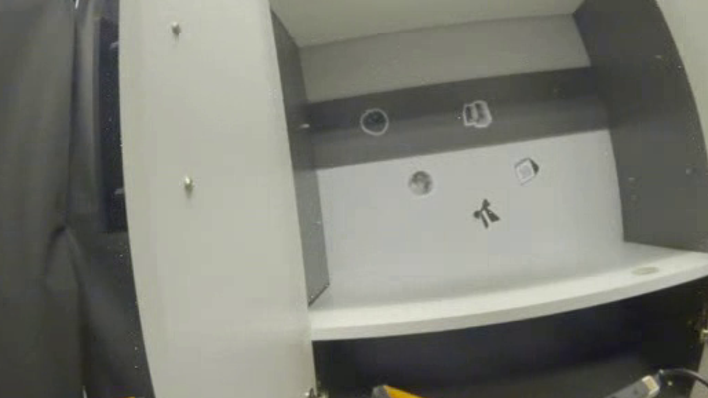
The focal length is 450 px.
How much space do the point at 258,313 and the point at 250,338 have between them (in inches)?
0.98

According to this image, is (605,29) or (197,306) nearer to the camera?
(197,306)

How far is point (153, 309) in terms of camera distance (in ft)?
0.59

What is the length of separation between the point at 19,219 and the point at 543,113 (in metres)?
1.04

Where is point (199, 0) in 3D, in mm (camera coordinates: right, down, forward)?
(-100, -156, 261)

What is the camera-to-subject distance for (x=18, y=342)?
0.67 m

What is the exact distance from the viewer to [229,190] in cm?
27.8

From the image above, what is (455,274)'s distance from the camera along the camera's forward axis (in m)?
0.65

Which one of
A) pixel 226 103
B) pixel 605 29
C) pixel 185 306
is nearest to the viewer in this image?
pixel 185 306

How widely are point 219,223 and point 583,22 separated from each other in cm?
68.1

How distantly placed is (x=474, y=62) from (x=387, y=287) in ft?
1.36

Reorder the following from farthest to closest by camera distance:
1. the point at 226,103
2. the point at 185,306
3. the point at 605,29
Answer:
1. the point at 605,29
2. the point at 226,103
3. the point at 185,306

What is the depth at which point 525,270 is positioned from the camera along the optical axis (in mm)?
636

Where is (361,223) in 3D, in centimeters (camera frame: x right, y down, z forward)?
(1.2, 4.2, 66.3)

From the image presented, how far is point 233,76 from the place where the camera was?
0.31m

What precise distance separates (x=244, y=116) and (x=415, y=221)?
1.279 feet

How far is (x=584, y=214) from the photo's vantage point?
631mm

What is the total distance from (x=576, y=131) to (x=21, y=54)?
1.26 m

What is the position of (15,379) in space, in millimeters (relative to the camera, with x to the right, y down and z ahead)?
(-668, 451, 642)

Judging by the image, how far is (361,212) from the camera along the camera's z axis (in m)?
0.66

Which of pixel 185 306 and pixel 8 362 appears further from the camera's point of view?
pixel 8 362

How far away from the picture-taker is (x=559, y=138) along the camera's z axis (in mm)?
639

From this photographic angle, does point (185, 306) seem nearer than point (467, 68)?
Yes
